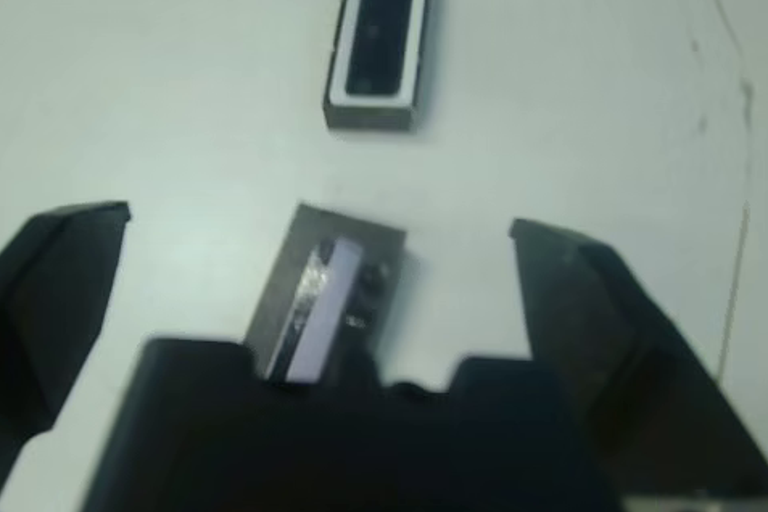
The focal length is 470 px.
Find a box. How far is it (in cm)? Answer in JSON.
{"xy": [382, 37], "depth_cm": 24.9}
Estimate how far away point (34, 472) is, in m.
0.23
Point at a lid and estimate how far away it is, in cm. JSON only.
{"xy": [326, 295], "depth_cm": 20.9}
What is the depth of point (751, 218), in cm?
20.6
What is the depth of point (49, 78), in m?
0.32
